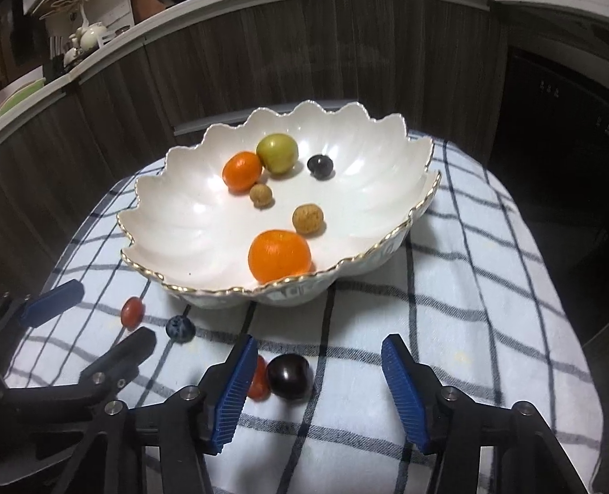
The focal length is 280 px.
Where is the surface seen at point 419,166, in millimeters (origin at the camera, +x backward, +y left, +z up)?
(-206, -93, 67)

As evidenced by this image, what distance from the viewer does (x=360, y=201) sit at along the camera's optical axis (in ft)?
0.837

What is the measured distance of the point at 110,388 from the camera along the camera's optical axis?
87 mm

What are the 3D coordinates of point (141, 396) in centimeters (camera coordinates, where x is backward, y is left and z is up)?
(-15.6, 12.3, -10.7)

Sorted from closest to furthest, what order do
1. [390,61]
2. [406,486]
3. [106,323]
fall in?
[406,486] → [106,323] → [390,61]

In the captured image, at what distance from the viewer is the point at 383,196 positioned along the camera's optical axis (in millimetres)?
240

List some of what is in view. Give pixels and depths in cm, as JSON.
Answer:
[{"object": "red cherry tomato", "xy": [132, 311], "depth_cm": 20.0}, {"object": "dark grape", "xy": [289, 376], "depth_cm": 14.0}, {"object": "blueberry", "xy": [180, 327], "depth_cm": 18.3}, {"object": "white scalloped bowl", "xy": [172, 208], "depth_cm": 26.7}]

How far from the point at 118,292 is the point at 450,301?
29.8 cm

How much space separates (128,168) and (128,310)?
939mm

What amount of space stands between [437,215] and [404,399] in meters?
0.201

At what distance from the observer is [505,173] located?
22.65 inches

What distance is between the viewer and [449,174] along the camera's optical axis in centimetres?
27.3

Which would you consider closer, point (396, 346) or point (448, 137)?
point (396, 346)

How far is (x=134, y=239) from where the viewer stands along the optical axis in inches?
7.53

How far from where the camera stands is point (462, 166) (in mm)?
281

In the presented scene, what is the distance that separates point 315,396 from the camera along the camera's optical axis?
0.480 ft

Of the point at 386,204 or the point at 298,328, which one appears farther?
the point at 386,204

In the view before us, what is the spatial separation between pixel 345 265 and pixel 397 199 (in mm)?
107
